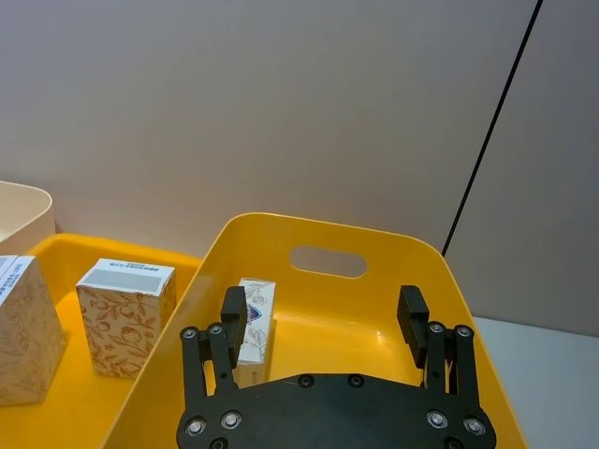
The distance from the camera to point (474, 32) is 12.0 inches.
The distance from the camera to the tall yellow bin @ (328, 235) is 14.2 inches.
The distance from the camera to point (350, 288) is 15.2 inches.
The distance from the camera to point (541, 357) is 15.8 inches.
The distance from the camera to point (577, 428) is 13.1 inches.
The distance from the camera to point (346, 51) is 12.8 inches.
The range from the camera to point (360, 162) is 14.7 inches.
